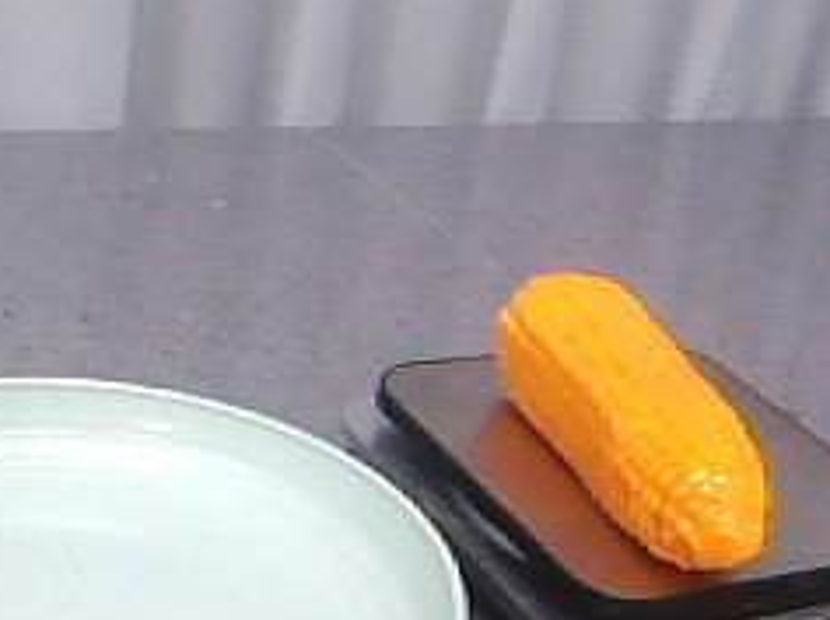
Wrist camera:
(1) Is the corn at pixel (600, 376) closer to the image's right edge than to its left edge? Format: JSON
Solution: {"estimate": "yes"}
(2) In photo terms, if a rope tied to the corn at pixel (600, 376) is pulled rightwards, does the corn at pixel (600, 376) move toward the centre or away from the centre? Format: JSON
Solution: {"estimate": "away from the centre"}
